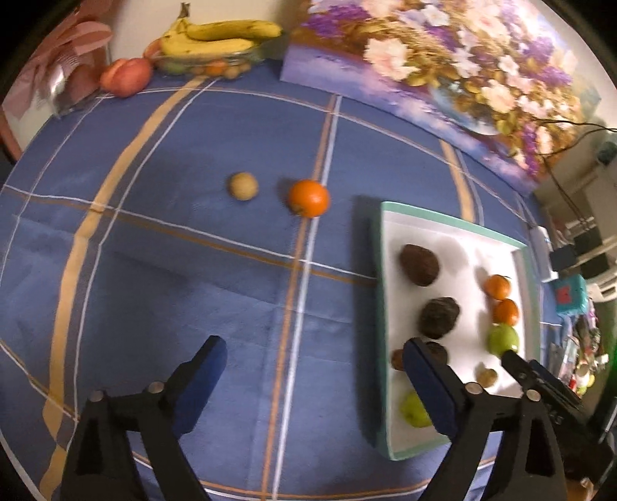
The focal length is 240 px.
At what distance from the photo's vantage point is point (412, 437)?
0.171 m

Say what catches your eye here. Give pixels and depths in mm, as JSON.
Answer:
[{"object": "blue checked table", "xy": [193, 270], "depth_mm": 178}]

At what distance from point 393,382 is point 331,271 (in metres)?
0.115

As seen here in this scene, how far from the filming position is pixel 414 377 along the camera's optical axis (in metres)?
0.085

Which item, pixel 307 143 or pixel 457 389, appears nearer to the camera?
pixel 457 389

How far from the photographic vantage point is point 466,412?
52 millimetres

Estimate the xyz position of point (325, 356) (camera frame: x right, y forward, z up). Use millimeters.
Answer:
(11, 182, -69)

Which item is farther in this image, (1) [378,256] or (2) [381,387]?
(1) [378,256]

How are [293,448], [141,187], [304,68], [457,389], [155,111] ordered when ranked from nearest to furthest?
[457,389] < [293,448] < [141,187] < [155,111] < [304,68]

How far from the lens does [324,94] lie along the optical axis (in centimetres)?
29.3

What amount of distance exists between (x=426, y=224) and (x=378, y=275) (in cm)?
9.7

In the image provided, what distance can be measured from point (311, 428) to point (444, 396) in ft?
0.453

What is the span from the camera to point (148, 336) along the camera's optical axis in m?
0.152

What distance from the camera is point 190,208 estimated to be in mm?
192

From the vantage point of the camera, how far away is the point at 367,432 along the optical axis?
0.168m

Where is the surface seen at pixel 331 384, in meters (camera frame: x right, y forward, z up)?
(0.016, 0.176, -0.092)

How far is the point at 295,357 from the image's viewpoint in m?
0.177

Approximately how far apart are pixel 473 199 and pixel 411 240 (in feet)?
0.550
